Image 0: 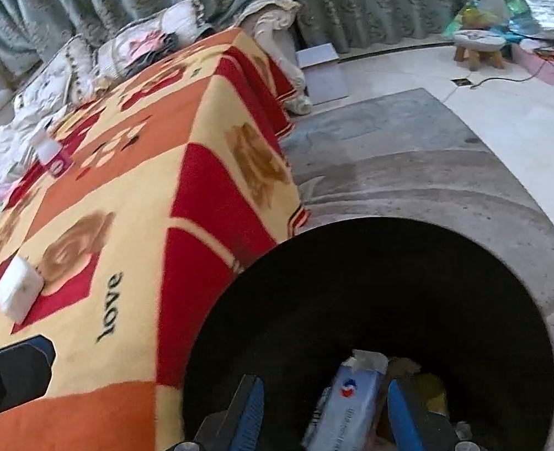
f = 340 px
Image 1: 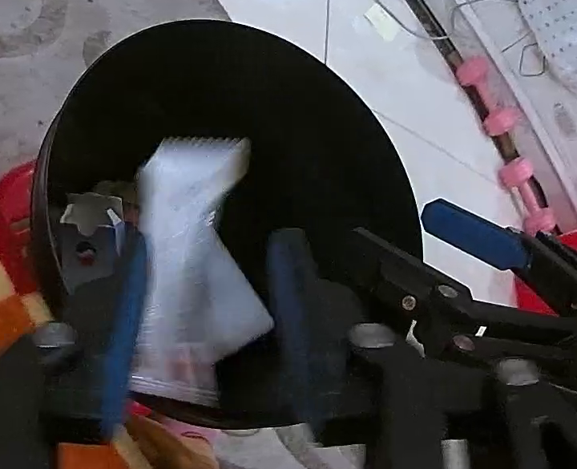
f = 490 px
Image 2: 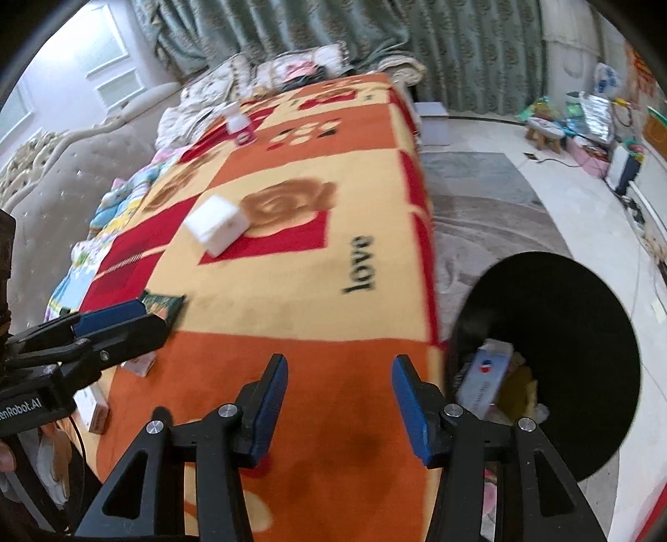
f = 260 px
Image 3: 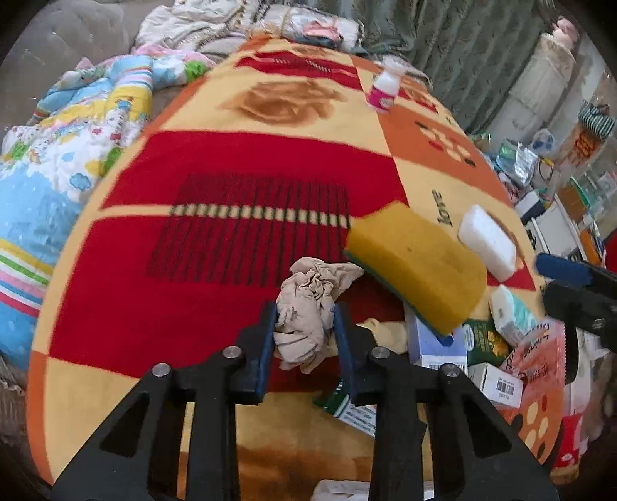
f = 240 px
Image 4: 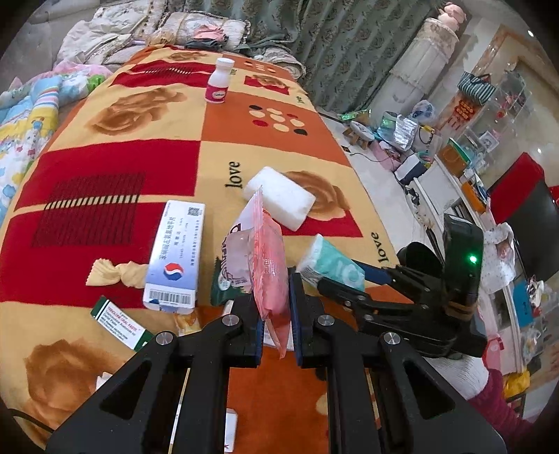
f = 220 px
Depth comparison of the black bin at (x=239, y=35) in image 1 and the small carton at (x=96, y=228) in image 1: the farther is the small carton.
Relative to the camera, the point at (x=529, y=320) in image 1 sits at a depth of 152 mm.
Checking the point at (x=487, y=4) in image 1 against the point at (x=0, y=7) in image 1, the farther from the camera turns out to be the point at (x=487, y=4) in image 1.
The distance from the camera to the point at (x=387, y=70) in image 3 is 316 mm.
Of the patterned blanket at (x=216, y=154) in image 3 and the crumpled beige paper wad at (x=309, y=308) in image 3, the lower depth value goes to the crumpled beige paper wad.
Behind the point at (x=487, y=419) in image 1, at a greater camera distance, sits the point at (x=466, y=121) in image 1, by 1254 mm.
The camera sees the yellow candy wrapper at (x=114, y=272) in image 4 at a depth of 158 mm.
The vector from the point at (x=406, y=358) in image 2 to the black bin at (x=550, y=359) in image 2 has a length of 270 mm.
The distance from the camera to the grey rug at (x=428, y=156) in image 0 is 963 mm.
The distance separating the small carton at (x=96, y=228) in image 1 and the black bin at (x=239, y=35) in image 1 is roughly 159 mm.
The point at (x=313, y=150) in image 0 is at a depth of 1169 mm.
